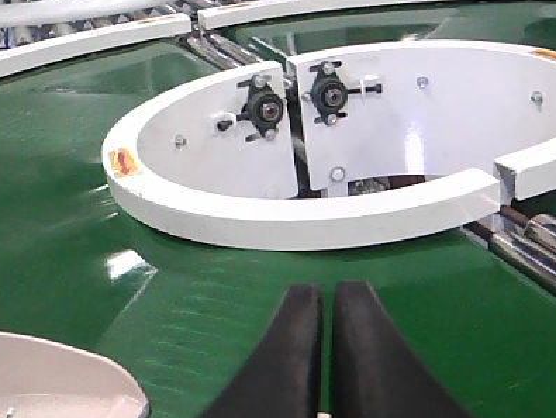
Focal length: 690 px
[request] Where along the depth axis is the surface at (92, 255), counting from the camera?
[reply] Around 684 mm.
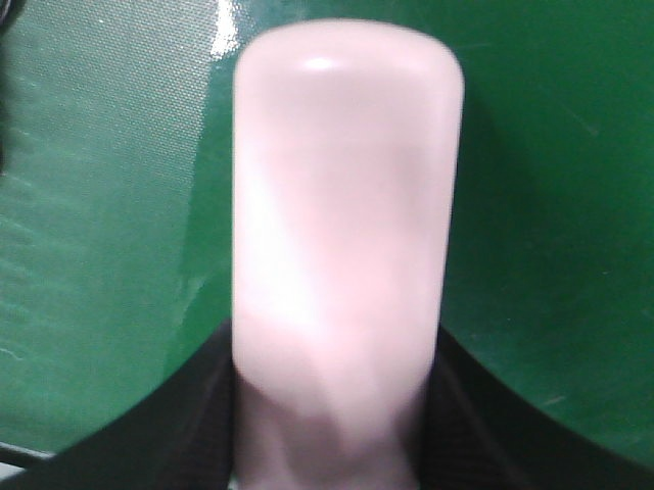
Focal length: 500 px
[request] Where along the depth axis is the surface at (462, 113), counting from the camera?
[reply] Around 182 mm.
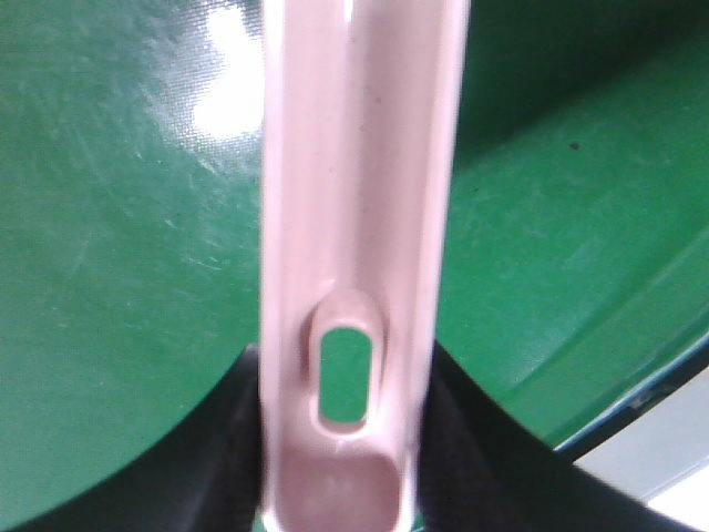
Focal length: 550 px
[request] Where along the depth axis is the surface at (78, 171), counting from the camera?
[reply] Around 192 mm.
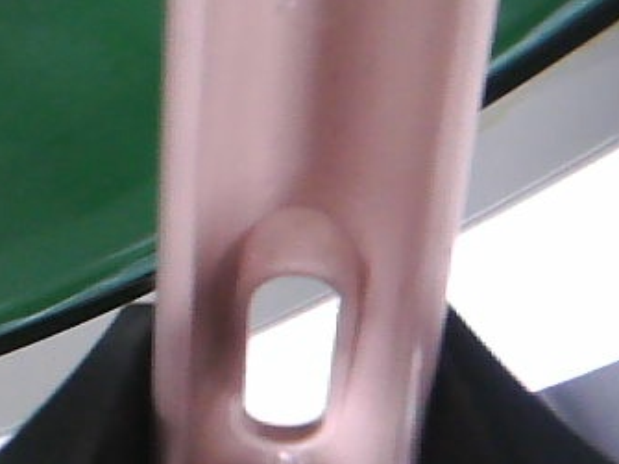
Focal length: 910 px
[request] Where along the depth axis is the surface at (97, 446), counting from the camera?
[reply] Around 84 mm.
